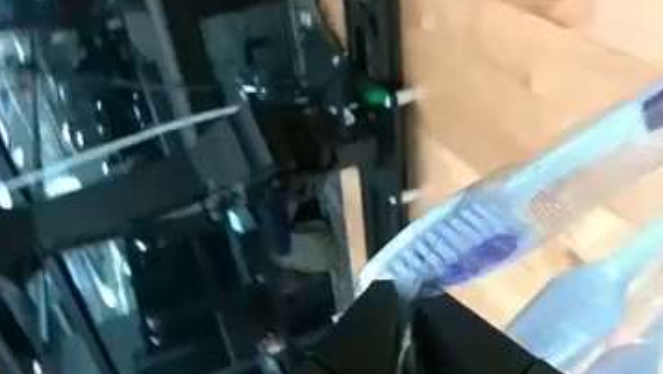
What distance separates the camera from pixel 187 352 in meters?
4.27

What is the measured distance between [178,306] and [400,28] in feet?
12.65

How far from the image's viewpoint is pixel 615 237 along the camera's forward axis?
0.35 m

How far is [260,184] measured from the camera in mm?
516

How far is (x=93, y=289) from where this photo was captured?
150.26 inches

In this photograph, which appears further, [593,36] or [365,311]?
[593,36]

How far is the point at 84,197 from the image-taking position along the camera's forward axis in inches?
19.75

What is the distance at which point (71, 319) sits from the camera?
12.540 feet

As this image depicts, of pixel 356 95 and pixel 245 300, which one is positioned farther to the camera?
pixel 245 300

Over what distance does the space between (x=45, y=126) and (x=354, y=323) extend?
3.36 m

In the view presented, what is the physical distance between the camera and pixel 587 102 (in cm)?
34.3

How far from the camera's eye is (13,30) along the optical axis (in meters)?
2.92

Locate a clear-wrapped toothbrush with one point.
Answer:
(562, 178)

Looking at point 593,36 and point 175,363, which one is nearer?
point 593,36

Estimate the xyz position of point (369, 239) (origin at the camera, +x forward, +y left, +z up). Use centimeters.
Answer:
(72.9, -4.6, -6.4)

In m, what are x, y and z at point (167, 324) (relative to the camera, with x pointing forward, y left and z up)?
(4.116, 1.126, -0.950)

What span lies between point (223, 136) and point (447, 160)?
7.75 inches

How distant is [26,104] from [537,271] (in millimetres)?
3122
